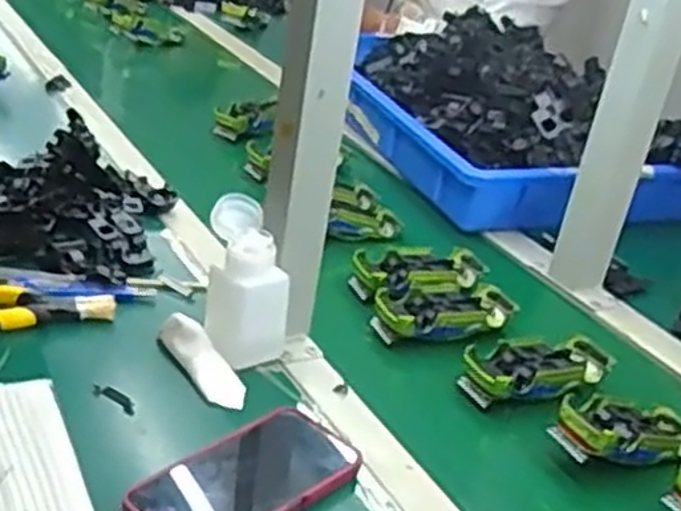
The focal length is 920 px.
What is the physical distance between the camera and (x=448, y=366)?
31.77 inches

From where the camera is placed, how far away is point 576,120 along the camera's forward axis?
1.05 metres

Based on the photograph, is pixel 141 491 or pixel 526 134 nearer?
pixel 141 491

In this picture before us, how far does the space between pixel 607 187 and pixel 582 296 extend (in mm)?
112

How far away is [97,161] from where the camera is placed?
997 mm

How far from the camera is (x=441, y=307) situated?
0.84m

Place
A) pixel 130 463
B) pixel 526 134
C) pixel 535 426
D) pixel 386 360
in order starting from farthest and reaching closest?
pixel 526 134 > pixel 386 360 > pixel 535 426 > pixel 130 463

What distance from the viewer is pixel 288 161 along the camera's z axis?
0.72 metres

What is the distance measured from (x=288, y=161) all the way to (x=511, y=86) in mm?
476

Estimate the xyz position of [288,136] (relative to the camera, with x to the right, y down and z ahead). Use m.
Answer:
(-0.040, -0.091, 0.711)

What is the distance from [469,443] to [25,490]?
36.4 cm

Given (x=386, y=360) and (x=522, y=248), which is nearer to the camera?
(x=386, y=360)

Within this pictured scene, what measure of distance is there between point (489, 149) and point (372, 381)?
391 mm

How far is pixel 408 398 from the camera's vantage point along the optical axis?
0.80m

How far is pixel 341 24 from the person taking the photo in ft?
2.23

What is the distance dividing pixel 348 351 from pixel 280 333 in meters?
0.11

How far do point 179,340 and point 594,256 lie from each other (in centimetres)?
43.8

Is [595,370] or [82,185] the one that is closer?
[595,370]

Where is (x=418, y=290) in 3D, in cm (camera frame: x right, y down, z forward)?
(7.2, 3.3, 86.9)

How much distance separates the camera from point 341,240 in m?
0.98

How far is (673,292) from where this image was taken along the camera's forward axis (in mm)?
1026

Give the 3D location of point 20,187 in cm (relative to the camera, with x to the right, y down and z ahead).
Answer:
(-32.7, -7.0, 91.7)

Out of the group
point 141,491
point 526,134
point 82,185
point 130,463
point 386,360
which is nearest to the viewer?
point 141,491
